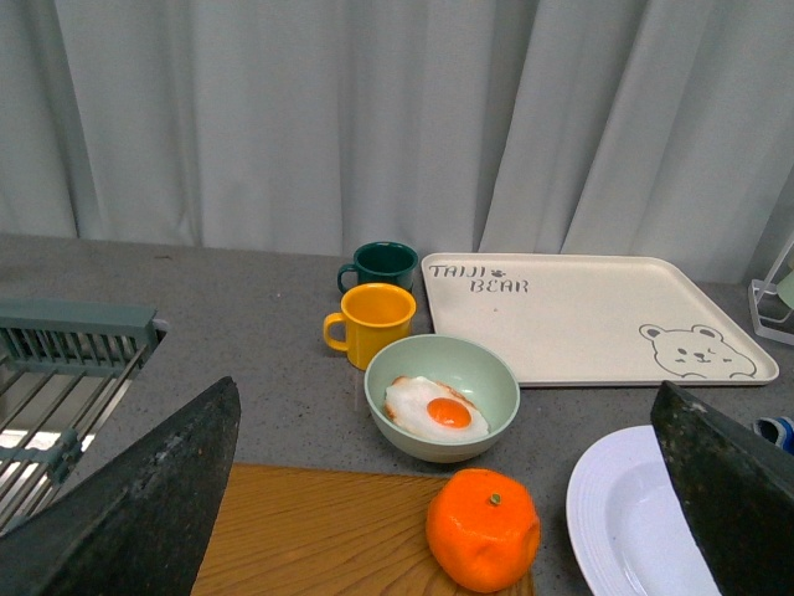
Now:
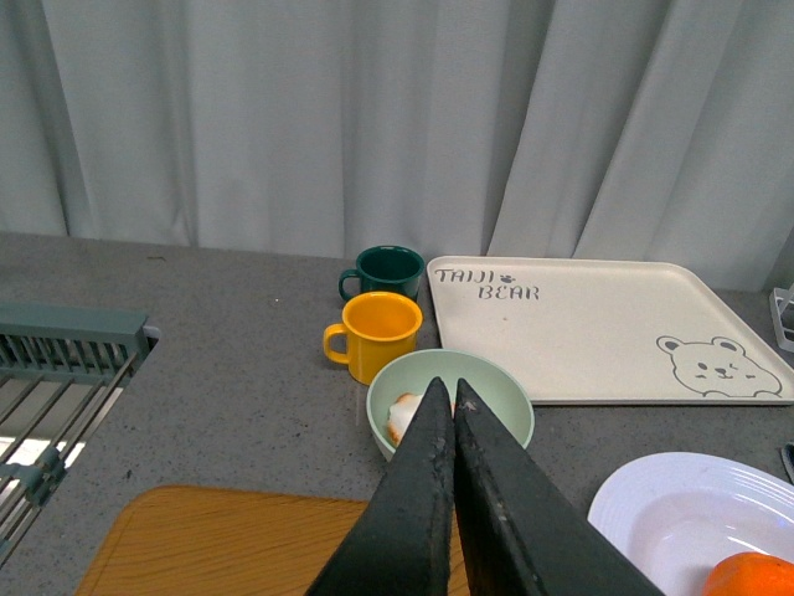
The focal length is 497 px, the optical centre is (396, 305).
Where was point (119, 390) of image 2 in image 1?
[129, 381]
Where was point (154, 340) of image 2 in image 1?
[162, 333]
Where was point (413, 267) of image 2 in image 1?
[407, 261]
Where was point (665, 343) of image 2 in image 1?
[647, 331]
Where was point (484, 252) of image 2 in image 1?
[475, 249]
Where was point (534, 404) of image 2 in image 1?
[521, 386]
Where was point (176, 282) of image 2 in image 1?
[183, 279]
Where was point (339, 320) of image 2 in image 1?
[338, 310]
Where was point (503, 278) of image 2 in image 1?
[493, 273]
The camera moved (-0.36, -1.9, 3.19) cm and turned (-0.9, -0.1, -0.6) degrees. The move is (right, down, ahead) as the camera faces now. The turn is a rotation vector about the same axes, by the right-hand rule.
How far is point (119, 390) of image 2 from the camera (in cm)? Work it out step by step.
In image 1: (129, 381)
Lens distortion: small
Corrected for the turn = (129, 381) rotated by (0.9, 0.1, 0.6) degrees = (130, 370)
Shift in y = 370 - 390 = -20 px
Pixels from centre = 370 - 305 = 65 px
Depth = (focal length * move down - pixels from centre * move ahead) / shift = (497 * (-1.9) - 65 * 3.19) / (-20) = (-944.3 - 207.35) / (-20) = -1151.65 / (-20) = 57.6 cm
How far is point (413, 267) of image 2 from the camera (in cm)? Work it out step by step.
In image 1: (407, 261)
Lens distortion: small
Corrected for the turn = (407, 261) rotated by (0.9, 0.1, 0.6) degrees = (408, 253)
Shift in y = 253 - 267 = -14 px
Pixels from centre = 253 - 305 = -52 px
Depth = (focal length * move down - pixels from centre * move ahead) / shift = (497 * (-1.9) - (-52) * 3.19) / (-14) = (-944.3 - (-165.88)) / (-14) = -778.42 / (-14) = 55.6 cm
